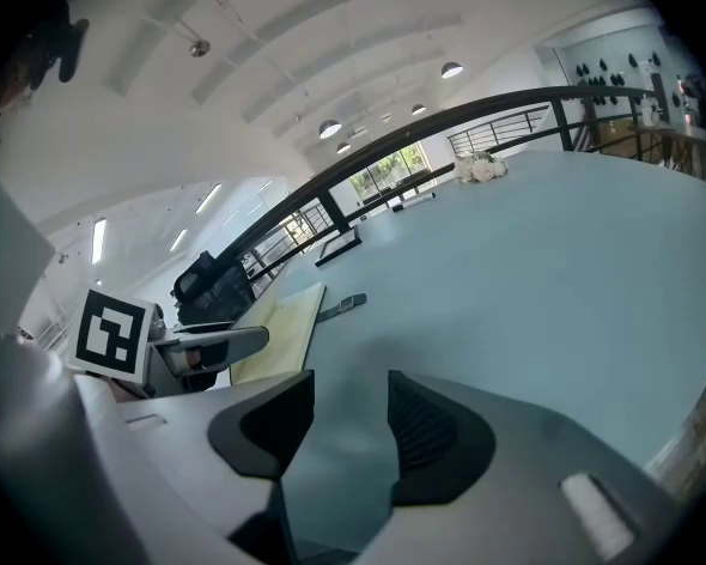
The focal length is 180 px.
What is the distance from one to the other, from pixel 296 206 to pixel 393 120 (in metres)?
6.095

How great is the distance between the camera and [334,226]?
84.4 cm

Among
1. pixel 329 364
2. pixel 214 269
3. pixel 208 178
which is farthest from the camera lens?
pixel 208 178

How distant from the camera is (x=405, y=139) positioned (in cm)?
60.3

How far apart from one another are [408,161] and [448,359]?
6.244 m

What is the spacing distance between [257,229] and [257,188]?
4.589 m

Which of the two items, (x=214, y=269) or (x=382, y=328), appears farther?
(x=214, y=269)

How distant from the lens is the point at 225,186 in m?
3.724

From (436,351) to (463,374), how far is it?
0.031m

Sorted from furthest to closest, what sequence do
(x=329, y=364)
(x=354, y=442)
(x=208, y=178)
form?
1. (x=208, y=178)
2. (x=329, y=364)
3. (x=354, y=442)

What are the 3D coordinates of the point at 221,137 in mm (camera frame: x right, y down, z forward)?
(-2304, -2560, 2218)

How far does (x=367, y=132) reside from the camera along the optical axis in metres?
4.667

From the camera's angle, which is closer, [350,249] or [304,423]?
[304,423]

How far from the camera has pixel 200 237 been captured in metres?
4.367

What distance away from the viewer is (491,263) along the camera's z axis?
17.7 cm

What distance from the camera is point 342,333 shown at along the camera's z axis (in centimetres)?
22.3

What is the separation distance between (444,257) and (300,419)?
0.245 m

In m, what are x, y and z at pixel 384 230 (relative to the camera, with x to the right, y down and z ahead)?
(0.086, -0.141, 0.473)

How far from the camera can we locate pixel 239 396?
0.186 feet

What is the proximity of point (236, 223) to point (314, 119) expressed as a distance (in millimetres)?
3609

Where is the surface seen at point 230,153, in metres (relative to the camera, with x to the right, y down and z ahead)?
(-2.214, -2.325, 2.463)

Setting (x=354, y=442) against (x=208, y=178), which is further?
(x=208, y=178)

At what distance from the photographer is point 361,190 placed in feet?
17.947
